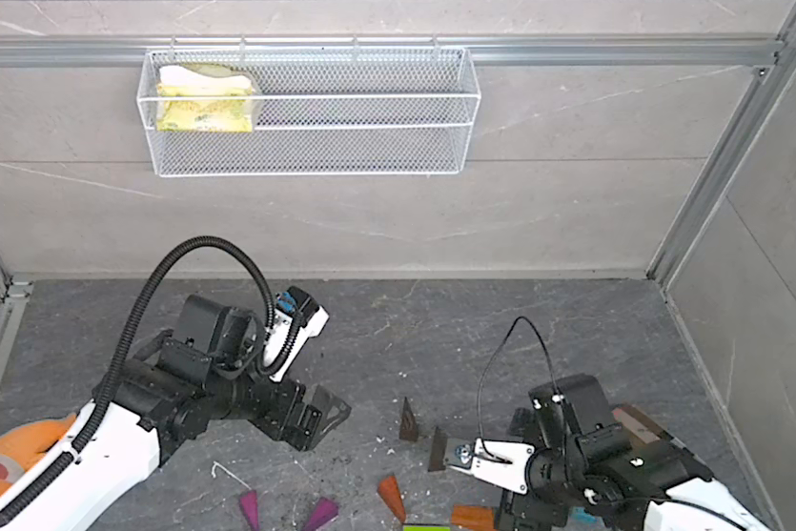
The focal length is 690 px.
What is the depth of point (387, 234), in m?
1.200
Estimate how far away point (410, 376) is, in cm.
109.9
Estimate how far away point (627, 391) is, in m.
1.082
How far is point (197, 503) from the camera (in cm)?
96.1
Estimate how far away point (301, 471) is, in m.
0.991
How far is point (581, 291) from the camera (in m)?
1.216
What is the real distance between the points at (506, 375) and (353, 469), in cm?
30.2
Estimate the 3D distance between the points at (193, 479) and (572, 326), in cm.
67.1
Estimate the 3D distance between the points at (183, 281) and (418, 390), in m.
0.455
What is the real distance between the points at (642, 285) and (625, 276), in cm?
3.3
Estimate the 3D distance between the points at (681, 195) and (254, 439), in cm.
80.6
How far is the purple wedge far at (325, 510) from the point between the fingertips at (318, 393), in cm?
22.0
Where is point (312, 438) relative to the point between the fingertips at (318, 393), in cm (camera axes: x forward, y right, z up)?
-9.5, -1.0, -3.7
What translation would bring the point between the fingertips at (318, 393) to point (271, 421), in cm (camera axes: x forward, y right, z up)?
-8.8, -5.1, -2.2
